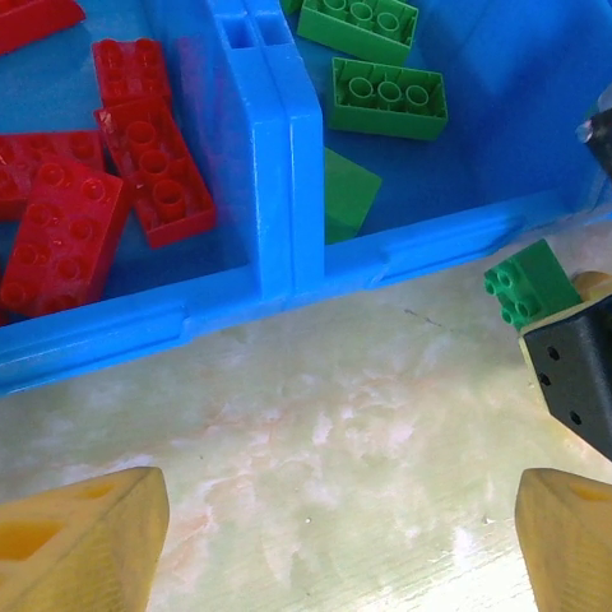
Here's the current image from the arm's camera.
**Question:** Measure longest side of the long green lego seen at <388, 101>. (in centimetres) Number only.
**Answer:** 6

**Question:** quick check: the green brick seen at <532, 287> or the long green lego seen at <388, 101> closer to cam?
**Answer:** green brick

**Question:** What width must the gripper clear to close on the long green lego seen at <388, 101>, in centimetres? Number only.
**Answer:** 4

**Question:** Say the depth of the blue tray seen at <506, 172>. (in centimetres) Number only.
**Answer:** 26

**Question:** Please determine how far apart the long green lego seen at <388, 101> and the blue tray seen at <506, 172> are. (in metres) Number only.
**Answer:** 0.07

